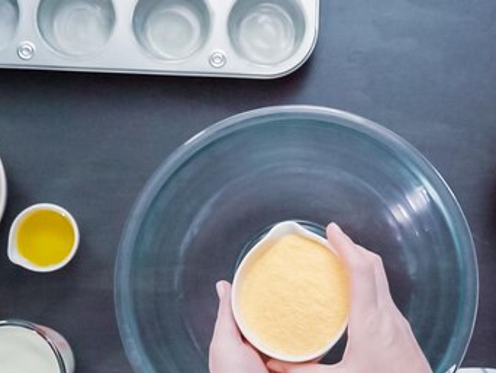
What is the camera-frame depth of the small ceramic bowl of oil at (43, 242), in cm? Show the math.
Edge pixels: (8, 237), (80, 237)
Actual span across the line of sight ≈ 8.4 cm
Span in pixels = 80 − 8 = 72 px
Focal length ≈ 720 px
Depth = focal length × actual span / span in pixels = 720 × 8.4 / 72 = 84.0 cm
